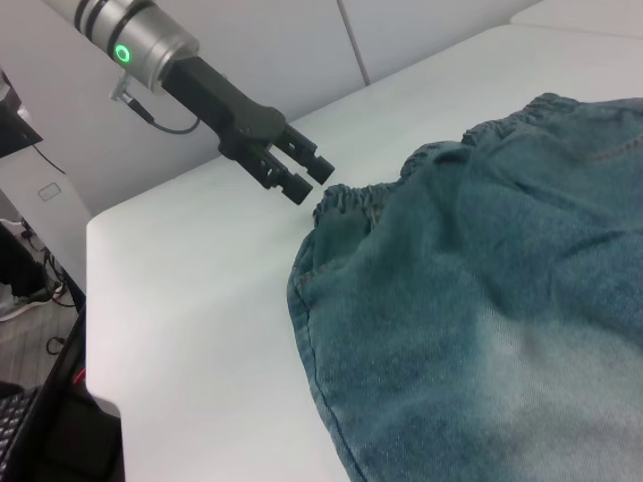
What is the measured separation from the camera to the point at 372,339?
398 mm

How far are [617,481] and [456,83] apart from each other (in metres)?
0.590

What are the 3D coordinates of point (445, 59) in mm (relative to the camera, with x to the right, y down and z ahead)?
(160, -235, 890)

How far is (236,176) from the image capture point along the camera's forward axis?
31.55 inches

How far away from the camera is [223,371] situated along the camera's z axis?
0.456 metres

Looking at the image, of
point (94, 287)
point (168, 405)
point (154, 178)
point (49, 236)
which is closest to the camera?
point (168, 405)

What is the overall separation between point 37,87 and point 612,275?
68.0cm

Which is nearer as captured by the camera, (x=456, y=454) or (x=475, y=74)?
(x=456, y=454)

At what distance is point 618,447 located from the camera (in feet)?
0.919

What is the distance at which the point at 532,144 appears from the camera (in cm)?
47.8

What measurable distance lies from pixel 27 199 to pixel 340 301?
1.332 m

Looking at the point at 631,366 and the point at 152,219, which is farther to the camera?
the point at 152,219

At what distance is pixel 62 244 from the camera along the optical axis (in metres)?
1.648

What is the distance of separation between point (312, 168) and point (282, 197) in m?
0.098

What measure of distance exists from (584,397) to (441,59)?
665mm

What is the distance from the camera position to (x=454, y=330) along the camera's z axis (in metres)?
0.379

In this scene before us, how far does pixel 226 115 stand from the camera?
0.541 meters

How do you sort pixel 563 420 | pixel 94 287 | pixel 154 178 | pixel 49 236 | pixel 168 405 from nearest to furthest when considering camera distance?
pixel 563 420, pixel 168 405, pixel 94 287, pixel 154 178, pixel 49 236

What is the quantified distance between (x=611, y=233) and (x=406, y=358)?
128 mm

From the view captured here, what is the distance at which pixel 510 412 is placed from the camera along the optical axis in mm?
316

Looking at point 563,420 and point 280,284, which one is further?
point 280,284

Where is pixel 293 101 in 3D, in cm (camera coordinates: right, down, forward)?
(-3.7, -18.1, 89.1)

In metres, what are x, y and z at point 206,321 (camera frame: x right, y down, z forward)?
(-0.087, 0.061, 0.524)
